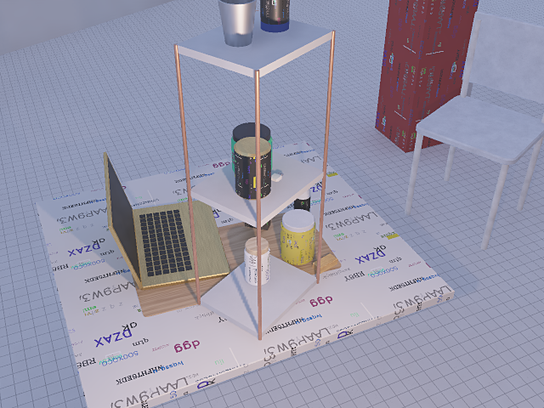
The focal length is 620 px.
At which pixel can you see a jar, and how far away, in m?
(252, 262), 1.460 m

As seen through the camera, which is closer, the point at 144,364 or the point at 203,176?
the point at 144,364

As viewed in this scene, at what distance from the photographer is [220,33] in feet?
3.776

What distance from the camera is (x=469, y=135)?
100.51 inches

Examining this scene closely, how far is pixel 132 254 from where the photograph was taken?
4.976ft

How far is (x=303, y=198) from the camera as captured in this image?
5.606 feet

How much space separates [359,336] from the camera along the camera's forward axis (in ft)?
7.454

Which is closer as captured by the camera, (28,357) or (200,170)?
(200,170)

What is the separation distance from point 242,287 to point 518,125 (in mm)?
1672

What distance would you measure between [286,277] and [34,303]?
1308mm

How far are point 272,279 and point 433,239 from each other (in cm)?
139.8

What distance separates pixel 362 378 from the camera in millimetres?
2116

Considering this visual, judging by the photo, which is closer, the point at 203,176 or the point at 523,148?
the point at 203,176

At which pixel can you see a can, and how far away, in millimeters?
(248, 167), 1210 millimeters

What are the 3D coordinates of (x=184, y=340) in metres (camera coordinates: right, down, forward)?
(-0.197, 0.306, 1.391)

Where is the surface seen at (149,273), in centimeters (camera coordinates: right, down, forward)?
(-30.7, 17.3, 154.9)

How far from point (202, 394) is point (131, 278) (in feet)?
2.251

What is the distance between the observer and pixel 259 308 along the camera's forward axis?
52.36 inches

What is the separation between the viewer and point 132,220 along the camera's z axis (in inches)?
66.49

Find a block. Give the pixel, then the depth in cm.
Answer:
[325,263], 157.2 cm

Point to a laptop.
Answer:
(163, 238)
